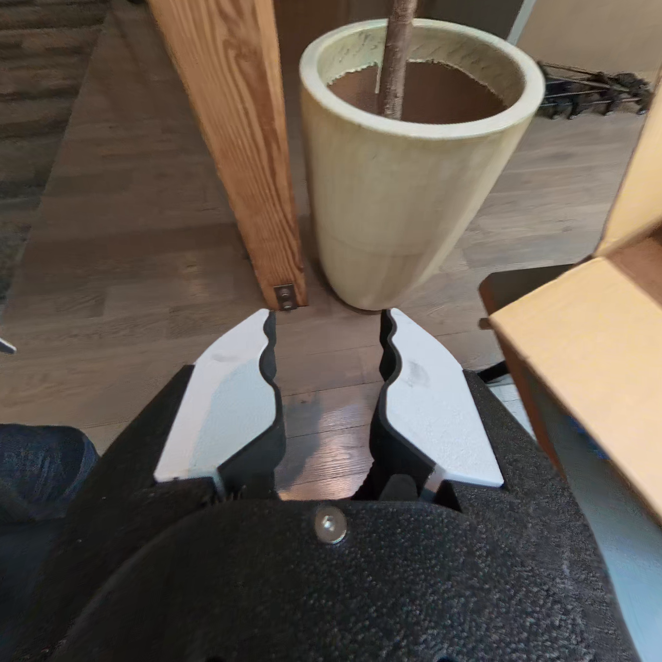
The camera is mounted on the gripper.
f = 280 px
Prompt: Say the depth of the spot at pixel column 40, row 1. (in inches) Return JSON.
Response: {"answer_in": 101.6}

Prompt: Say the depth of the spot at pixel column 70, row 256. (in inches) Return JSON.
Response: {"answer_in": 55.9}

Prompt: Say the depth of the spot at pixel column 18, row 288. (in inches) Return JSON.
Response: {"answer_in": 53.0}

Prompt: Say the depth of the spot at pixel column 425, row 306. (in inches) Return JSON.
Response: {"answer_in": 52.7}

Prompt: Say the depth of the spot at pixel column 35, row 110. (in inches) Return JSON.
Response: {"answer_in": 75.7}

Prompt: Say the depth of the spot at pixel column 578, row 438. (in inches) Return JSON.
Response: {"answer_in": 17.0}

